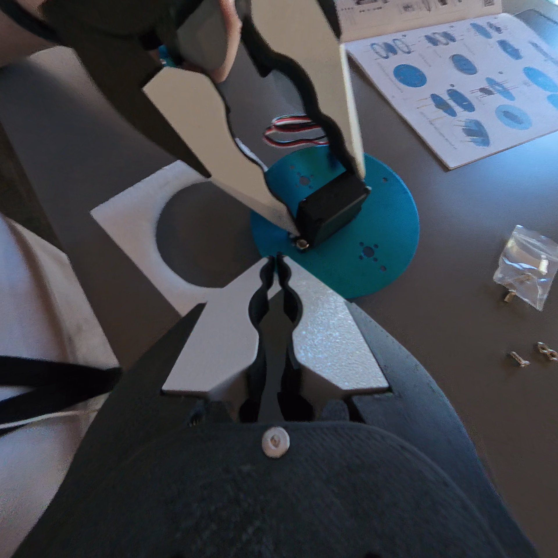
<question>Could you estimate how far the plate near 362,280 is from the camera?</question>
<answer>15.4 cm.</answer>
<question>Between the servo near 332,208 and the point at 263,15, which is nearer the lens?</question>
<answer>The point at 263,15.</answer>
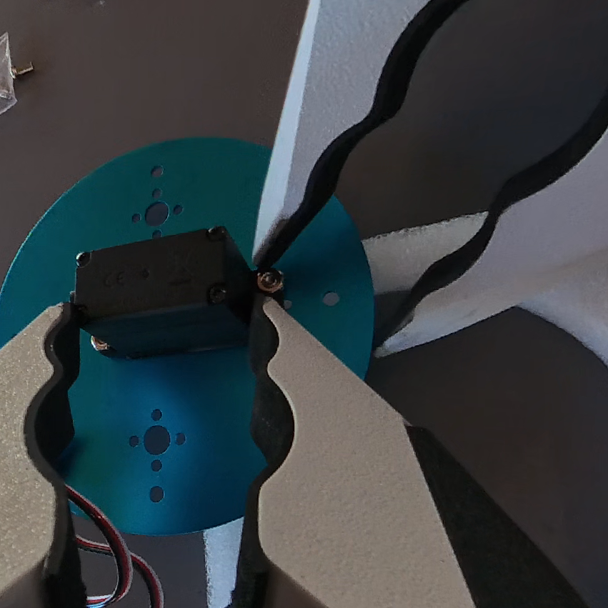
<question>Could you estimate how far the black servo motor near 161,287 is from the camera?</question>
<answer>13.3 cm.</answer>
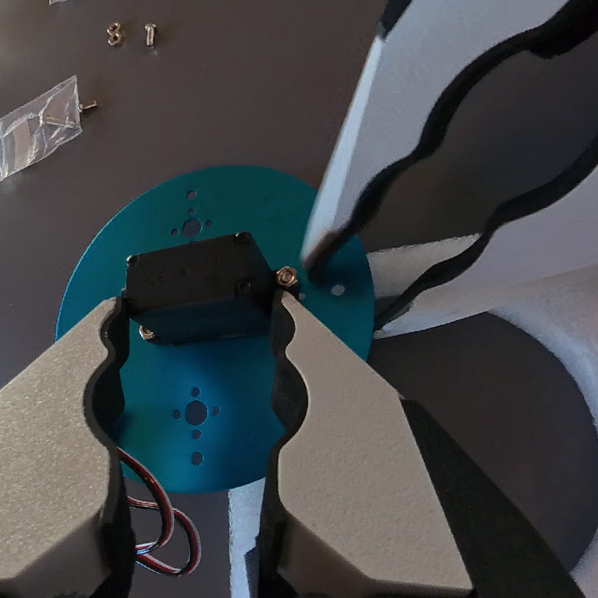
<question>Could you estimate how far the black servo block near 195,290 is from the camera?</question>
<answer>13.4 cm.</answer>
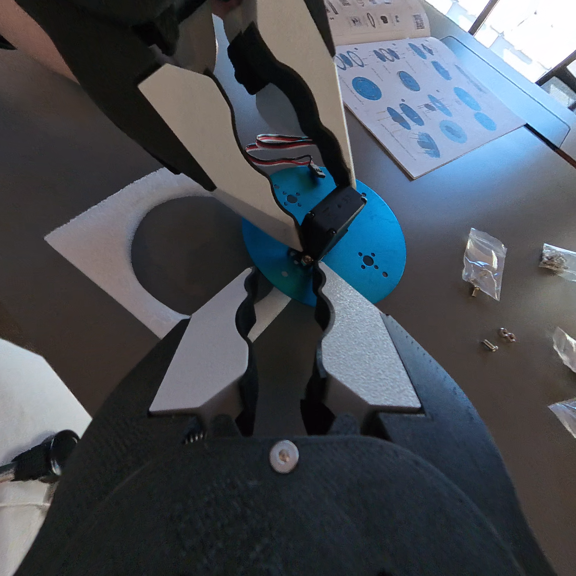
<question>Could you estimate how far the point at 299,364 is from the camera?</question>
<answer>15.1 cm.</answer>
